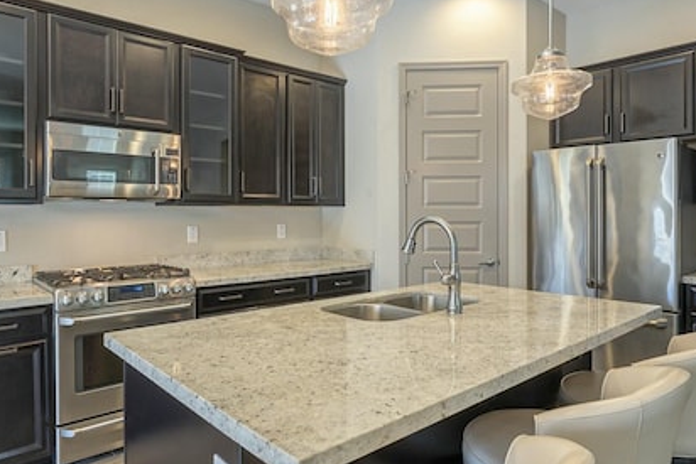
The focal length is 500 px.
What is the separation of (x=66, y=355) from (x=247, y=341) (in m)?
1.50

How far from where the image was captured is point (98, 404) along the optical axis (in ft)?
8.64

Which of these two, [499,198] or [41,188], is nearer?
[41,188]

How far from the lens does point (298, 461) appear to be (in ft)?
2.71

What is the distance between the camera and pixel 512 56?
3.94 metres

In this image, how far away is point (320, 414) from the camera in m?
1.02

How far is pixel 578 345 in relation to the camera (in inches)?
63.5

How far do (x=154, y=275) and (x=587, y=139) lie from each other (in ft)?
11.0

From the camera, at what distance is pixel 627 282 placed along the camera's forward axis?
11.4 feet

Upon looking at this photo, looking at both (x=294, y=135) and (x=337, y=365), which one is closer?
(x=337, y=365)

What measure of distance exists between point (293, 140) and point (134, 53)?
138 centimetres

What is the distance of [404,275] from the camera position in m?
4.08

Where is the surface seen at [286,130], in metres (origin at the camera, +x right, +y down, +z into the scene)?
(-0.50, -0.81, 3.95)

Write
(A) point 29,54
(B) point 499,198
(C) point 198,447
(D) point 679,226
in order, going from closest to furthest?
(C) point 198,447 → (A) point 29,54 → (D) point 679,226 → (B) point 499,198

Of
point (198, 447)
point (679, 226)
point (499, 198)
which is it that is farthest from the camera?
point (499, 198)

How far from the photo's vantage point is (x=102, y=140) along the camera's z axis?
286cm

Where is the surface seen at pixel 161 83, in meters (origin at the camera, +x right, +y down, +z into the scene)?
(-1.21, -0.96, 3.12)

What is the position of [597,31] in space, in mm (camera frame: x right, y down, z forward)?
(2107, -1719, 4373)

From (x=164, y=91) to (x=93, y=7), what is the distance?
2.57 ft

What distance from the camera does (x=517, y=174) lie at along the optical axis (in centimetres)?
397

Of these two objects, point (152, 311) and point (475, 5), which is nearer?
point (152, 311)

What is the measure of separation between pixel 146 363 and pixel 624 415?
1.17 meters

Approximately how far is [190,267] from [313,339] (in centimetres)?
236
